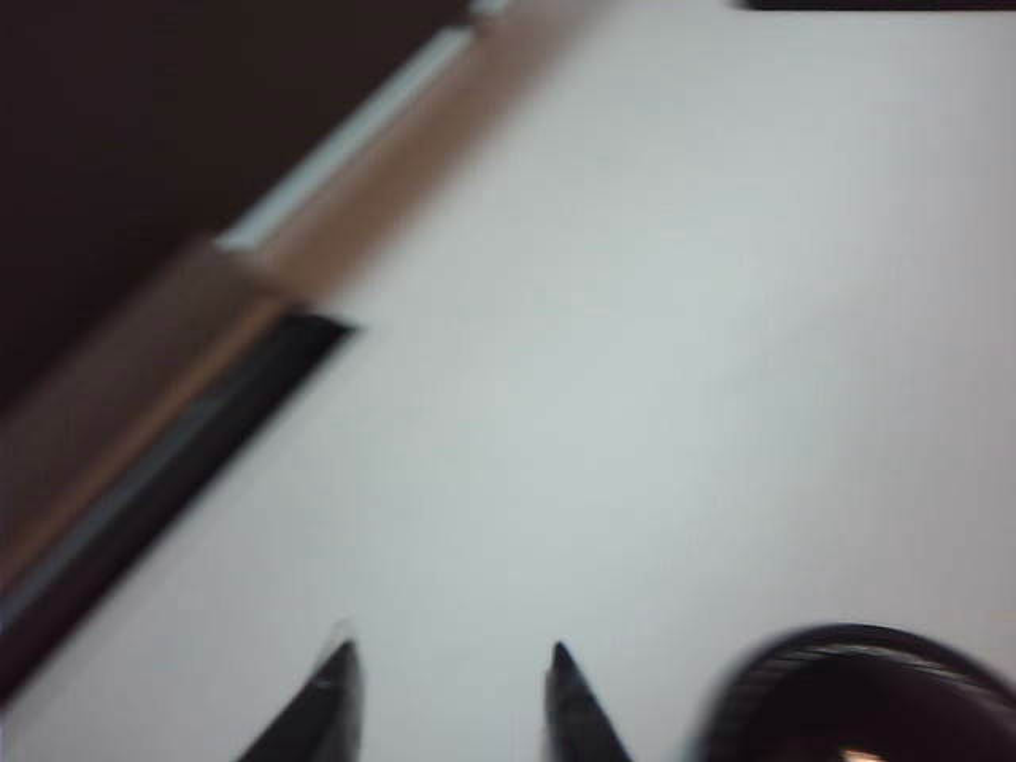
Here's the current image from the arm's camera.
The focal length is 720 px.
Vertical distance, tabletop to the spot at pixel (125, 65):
15.1 cm.
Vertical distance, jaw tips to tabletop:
21.3 cm.
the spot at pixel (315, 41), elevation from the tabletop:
9.1 cm.
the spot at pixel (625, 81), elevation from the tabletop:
0.0 cm.
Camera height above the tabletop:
30.6 cm.
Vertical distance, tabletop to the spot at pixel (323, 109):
5.0 cm.
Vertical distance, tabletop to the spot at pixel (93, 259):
7.5 cm.
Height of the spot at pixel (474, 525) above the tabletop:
0.0 cm.
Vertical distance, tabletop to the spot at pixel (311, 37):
9.5 cm.
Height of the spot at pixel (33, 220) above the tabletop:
11.5 cm.
